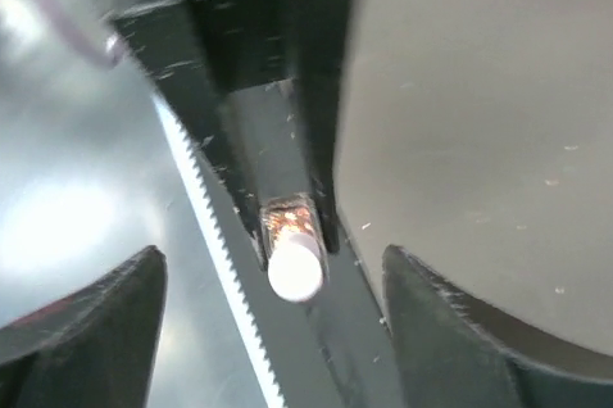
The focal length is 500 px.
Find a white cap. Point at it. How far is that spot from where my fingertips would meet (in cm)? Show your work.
Where the fingertips would meet: pixel (275, 256), depth ≈ 14.9 cm
White cap: pixel (295, 267), depth ≈ 14.7 cm
Forward = object depth − fingertip depth = 14.7 − 14.9 = -0.2 cm
Right of the fingertips ≈ 0.6 cm
Down from the fingertips ≈ 0.3 cm
Total distance = √(forward² + right² + down²) = √((-0.2)² + 0.6² + 0.3²) = 0.7 cm
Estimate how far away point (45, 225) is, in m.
0.567
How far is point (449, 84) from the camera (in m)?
0.433
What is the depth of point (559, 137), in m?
0.398
